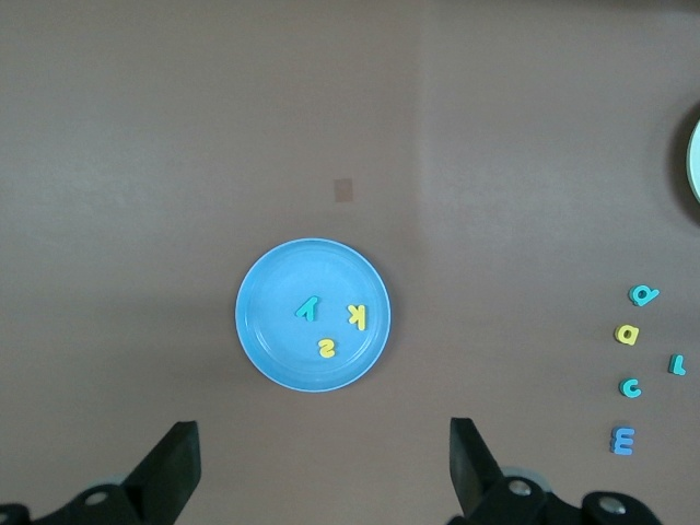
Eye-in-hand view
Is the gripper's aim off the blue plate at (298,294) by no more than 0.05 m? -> No.
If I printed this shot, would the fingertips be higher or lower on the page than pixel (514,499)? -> Higher.
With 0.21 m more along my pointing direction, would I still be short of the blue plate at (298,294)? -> Yes.
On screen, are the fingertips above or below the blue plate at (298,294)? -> Below.
